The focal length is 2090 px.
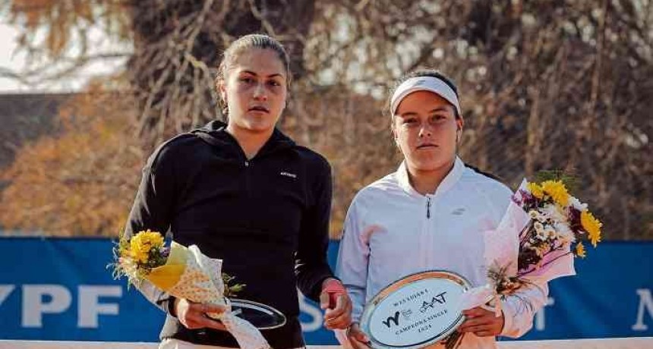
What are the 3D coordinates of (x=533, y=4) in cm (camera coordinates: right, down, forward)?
(170, -139, 1712)

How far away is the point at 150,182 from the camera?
6559 mm

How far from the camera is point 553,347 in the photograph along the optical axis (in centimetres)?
1111

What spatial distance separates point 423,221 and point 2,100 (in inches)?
440

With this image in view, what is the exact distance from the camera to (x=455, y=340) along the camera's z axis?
6.44 m

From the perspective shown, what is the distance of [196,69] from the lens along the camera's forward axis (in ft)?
56.2

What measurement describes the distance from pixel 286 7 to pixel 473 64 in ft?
5.37

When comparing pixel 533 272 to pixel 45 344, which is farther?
pixel 45 344

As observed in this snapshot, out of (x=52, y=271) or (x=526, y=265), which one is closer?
(x=526, y=265)

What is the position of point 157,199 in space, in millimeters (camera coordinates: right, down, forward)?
(-531, 78, 6551)

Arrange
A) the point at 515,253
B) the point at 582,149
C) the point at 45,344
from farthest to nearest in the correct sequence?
the point at 582,149 > the point at 45,344 > the point at 515,253

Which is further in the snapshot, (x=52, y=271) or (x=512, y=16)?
(x=512, y=16)

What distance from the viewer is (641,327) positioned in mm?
11570

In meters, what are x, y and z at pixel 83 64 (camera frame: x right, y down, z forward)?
(-2.04, -0.93, 17.48)

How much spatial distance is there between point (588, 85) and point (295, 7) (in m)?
2.52

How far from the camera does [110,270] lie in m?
11.4

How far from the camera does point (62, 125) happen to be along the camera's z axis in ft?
57.4

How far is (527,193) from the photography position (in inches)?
260

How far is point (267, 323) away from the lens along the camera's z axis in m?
6.38

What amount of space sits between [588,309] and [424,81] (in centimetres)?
490

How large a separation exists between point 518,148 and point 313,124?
66.2 inches

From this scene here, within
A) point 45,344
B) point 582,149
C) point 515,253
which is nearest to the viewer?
point 515,253

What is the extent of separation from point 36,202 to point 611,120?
196 inches
